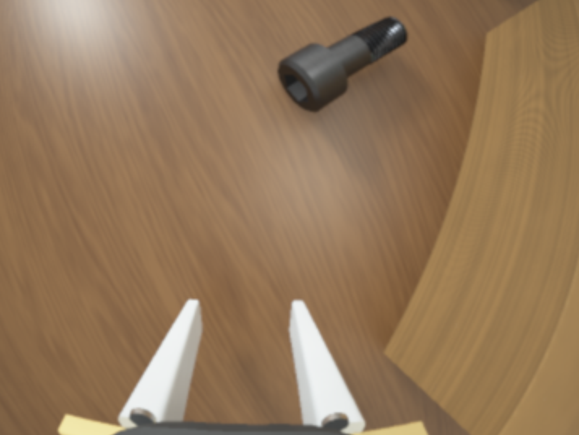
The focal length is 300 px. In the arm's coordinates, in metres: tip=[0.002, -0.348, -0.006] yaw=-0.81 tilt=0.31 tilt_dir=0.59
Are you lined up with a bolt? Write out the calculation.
Bolt: at (326, 67)
Where the gripper would land: (244, 303)
Gap right in the picture ≈ 0.028 m
Gap up in the picture ≈ 0.089 m
Picture right, in the arm's axes = (cos(yaw), sin(yaw)) = (cos(-0.81), sin(-0.81)) = (0.689, -0.724)
Picture up, in the arm's axes = (-sin(yaw), cos(yaw)) = (0.724, 0.689)
Move = gap right × picture right + gap up × picture up = 0.028 × (0.689, -0.724) + 0.089 × (0.724, 0.689) = (0.084, 0.041) m
Target = tip + move = (0.002, -0.348) + (0.084, 0.041) = (0.086, -0.307) m
Distance to move = √(0.084² + 0.041²) = 0.093 m
Lined up (within 0.02 m)? 0.093 ≥ 0.02, so no
